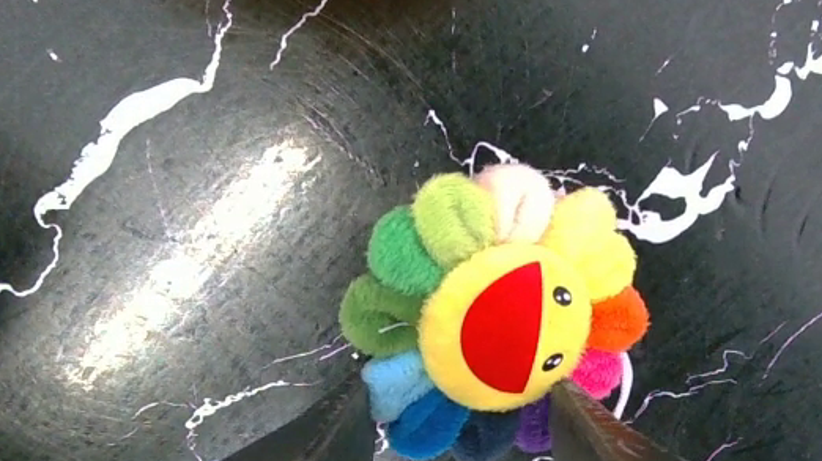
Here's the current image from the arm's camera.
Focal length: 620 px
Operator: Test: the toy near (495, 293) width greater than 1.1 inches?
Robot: Yes.
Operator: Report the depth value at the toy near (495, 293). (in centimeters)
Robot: 12.7
